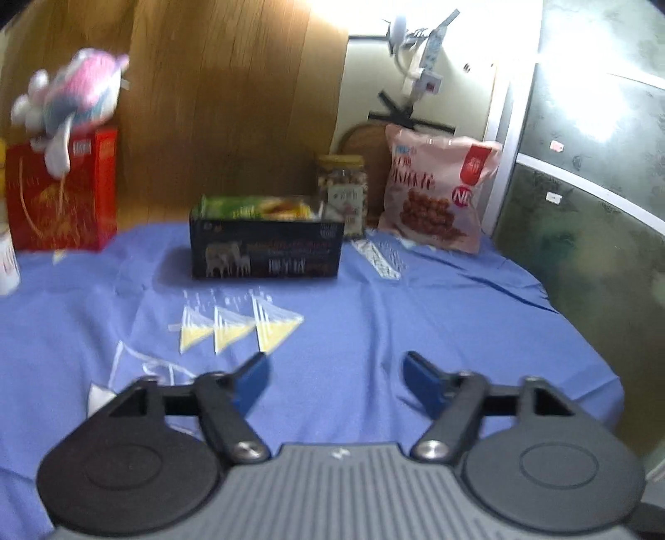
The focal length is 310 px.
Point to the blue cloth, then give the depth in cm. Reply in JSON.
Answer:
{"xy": [374, 332], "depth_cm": 32.7}

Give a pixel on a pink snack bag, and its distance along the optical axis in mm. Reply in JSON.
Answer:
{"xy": [441, 191], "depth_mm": 538}

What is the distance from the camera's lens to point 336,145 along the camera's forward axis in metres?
0.573

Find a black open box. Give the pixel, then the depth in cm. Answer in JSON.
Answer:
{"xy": [266, 249], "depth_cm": 38.3}

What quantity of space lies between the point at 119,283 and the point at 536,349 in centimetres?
55.8

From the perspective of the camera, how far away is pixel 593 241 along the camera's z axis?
44.8 cm

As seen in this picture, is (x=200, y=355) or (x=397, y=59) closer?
(x=200, y=355)

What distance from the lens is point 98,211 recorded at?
0.364m

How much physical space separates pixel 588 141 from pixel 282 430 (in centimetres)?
70.1

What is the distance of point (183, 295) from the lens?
331 millimetres

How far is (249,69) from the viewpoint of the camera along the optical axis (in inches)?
16.78

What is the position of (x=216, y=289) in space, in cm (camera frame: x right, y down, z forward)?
(-15.1, 0.6, 35.5)

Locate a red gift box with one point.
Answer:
[62, 195]

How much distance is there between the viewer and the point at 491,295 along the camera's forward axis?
0.460 meters

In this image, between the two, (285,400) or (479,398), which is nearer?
(479,398)

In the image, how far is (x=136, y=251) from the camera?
15.74 inches

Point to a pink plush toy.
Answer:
[75,96]

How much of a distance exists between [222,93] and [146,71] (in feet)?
0.518

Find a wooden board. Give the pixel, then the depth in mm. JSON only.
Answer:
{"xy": [233, 104], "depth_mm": 454}

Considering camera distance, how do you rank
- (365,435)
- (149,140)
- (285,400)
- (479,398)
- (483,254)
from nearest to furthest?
(479,398)
(365,435)
(285,400)
(149,140)
(483,254)

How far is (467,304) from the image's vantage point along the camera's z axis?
0.422 meters

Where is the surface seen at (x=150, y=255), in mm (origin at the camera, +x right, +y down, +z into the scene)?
(-282, -43, 395)

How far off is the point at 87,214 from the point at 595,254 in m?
0.898
